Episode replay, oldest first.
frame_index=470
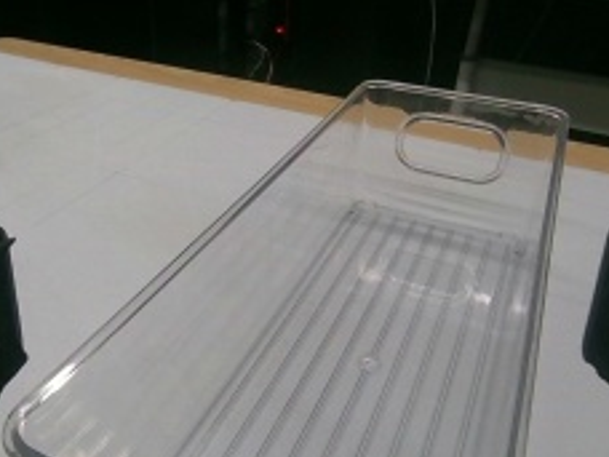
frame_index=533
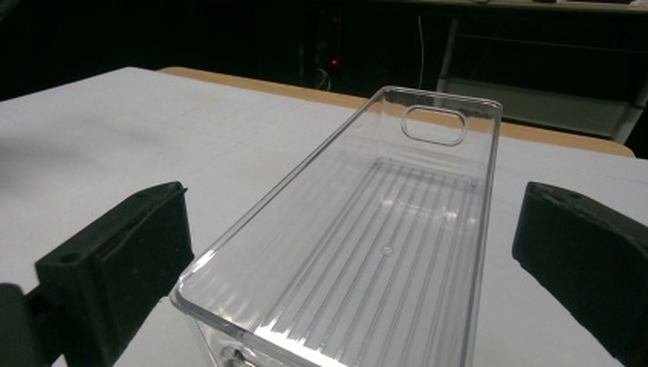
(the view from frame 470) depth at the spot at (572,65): 1.612 metres
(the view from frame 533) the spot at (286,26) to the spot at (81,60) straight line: 0.850 metres
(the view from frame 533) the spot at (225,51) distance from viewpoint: 1.593 metres
